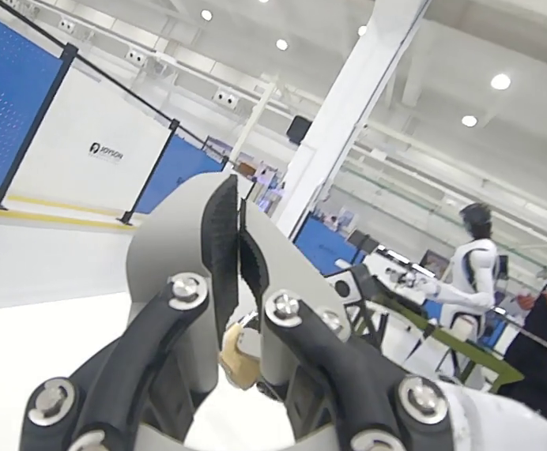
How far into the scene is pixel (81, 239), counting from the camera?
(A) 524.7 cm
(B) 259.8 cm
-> (B)
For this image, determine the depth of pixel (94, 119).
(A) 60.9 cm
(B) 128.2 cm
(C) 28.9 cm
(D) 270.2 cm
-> (D)
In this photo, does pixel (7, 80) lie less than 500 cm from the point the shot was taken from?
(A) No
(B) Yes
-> (B)
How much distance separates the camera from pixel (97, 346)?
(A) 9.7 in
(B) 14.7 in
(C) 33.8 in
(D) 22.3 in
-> (D)
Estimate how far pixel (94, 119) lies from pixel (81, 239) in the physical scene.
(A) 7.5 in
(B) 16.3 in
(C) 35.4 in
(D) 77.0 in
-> (C)
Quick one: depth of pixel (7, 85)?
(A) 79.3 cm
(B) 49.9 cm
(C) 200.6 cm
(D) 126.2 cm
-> (C)
